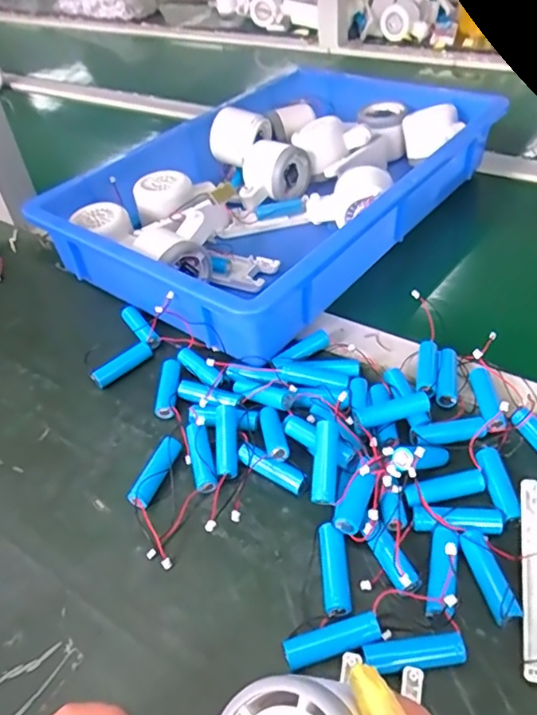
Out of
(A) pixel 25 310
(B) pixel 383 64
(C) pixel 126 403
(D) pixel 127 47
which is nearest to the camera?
(C) pixel 126 403

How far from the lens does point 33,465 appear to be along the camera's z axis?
0.407 meters

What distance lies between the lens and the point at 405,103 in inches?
26.70

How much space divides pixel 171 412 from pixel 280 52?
2.977ft

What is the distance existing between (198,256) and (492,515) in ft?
0.994

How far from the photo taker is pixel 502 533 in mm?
334

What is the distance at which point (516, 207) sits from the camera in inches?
24.41

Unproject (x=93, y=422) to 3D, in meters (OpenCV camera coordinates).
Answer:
(-0.131, 0.049, 0.428)

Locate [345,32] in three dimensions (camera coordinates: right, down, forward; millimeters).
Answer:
(134, -567, 995)

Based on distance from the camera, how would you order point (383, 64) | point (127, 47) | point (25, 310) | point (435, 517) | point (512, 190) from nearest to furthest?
point (435, 517)
point (25, 310)
point (512, 190)
point (383, 64)
point (127, 47)

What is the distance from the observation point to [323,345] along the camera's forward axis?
450mm

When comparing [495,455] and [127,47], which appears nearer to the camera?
[495,455]

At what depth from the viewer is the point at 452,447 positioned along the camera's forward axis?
372 mm

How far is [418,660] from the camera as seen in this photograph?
0.935 ft

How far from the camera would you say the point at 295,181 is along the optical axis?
2.002 ft

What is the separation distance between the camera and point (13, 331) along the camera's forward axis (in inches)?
20.01

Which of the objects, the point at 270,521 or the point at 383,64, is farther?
the point at 383,64

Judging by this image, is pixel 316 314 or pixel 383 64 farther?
pixel 383 64

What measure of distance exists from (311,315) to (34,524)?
9.94 inches

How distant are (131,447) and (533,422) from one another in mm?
273

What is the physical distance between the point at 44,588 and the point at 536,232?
0.576 meters

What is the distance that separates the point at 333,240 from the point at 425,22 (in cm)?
78.6

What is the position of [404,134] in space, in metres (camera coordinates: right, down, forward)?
(0.151, -0.248, 0.636)
